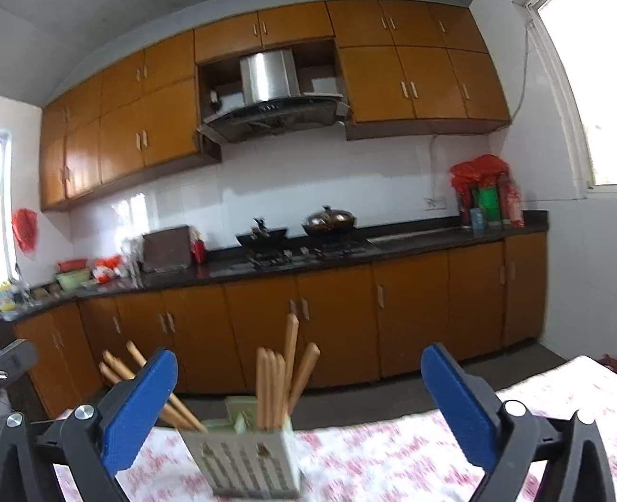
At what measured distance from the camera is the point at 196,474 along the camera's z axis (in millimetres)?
318

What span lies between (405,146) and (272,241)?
1097mm

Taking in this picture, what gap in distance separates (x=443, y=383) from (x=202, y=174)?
6.733 feet

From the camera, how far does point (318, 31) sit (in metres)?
1.418

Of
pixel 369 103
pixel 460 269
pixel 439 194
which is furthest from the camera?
pixel 439 194

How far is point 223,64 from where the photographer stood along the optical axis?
154.0 cm

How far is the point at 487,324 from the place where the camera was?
4.495ft

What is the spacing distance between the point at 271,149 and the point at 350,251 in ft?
2.931

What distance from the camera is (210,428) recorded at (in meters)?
0.264

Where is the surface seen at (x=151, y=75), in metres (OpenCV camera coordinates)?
(-1.014, -1.164, 1.473)

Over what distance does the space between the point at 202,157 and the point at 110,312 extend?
1.096 meters

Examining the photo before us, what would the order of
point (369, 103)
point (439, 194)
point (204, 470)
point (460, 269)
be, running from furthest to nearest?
point (439, 194) → point (369, 103) → point (460, 269) → point (204, 470)

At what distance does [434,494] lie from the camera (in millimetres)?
241

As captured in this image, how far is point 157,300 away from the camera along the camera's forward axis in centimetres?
141.7

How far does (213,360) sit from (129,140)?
144.0 centimetres

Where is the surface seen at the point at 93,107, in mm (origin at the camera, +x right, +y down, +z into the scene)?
(-1525, -1051, 1504)

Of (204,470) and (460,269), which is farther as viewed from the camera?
(460,269)

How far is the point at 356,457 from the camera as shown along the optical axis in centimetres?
34.0

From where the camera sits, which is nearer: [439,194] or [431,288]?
[431,288]

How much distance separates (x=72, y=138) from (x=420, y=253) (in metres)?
2.432

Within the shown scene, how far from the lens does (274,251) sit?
1.607 m

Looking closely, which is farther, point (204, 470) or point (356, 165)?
point (356, 165)

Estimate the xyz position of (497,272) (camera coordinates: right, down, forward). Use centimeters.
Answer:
(101.1, 10.6, 133.5)
